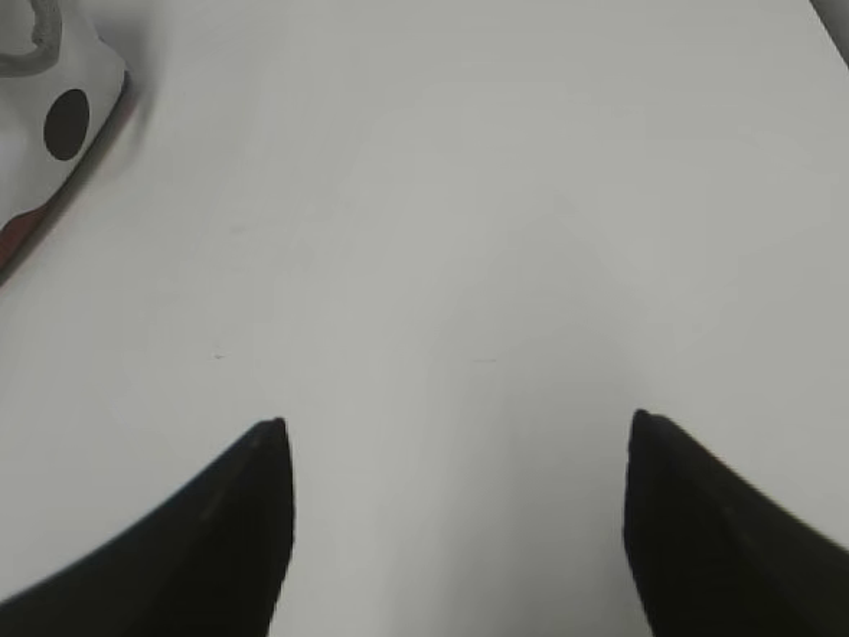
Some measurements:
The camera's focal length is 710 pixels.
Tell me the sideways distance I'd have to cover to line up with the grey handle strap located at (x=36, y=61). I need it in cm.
Left: 23.7 centimeters.
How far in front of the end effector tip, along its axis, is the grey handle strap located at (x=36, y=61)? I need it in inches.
About 13.6 inches.
